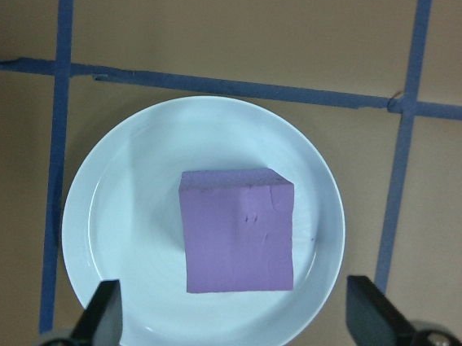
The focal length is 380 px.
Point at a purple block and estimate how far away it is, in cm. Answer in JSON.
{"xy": [238, 232], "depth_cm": 20.9}
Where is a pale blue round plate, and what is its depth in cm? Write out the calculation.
Location: (128, 208)
Edges: (62, 221), (344, 221)
Size in pixels = 344 - 62 = 282 px
Real size: about 19.4 cm
Distance = focal length * real size / size in pixels = 380 * 19.4 / 282 = 26.1 cm
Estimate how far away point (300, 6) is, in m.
0.256
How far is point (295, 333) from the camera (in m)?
0.270
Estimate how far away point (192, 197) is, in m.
0.209
